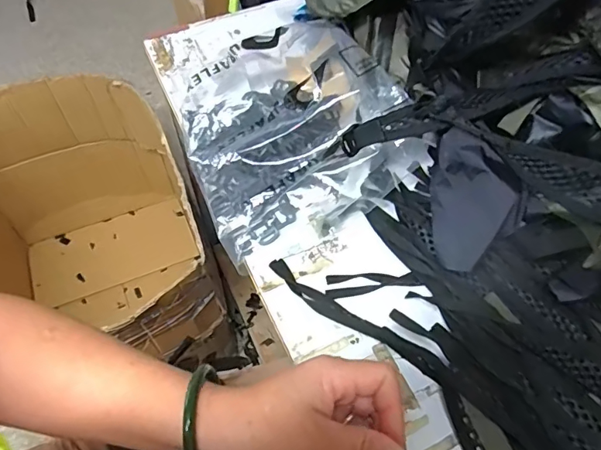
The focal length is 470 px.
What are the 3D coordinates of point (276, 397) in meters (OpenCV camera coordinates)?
(-0.014, 0.104, 0.285)

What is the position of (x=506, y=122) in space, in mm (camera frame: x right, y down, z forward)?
(219, -109, 507)

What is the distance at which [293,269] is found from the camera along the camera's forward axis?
1.712 feet

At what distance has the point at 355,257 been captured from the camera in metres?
0.539

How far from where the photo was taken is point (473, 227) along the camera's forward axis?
458mm

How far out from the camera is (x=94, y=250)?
4.434 ft

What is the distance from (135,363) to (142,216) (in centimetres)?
114.5

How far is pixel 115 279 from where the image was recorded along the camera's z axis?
1284mm

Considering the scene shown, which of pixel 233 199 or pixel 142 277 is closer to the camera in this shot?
pixel 233 199

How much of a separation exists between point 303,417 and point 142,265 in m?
1.115

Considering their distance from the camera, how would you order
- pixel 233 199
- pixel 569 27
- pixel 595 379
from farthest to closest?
pixel 233 199 → pixel 569 27 → pixel 595 379

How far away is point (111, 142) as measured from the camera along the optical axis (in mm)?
1177

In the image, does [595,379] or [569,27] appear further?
[569,27]

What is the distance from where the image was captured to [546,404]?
403 mm

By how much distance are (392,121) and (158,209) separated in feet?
3.475

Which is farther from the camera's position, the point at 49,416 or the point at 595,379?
the point at 595,379

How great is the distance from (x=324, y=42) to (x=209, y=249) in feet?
2.118

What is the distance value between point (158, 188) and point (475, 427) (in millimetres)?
1126

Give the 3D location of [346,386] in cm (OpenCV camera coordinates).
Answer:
(2.9, 10.2, 29.7)

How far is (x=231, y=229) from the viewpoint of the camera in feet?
1.783

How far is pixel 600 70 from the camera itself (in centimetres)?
46.3

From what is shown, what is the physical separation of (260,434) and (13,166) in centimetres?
108.9

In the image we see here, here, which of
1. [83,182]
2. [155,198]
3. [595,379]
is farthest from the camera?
[155,198]
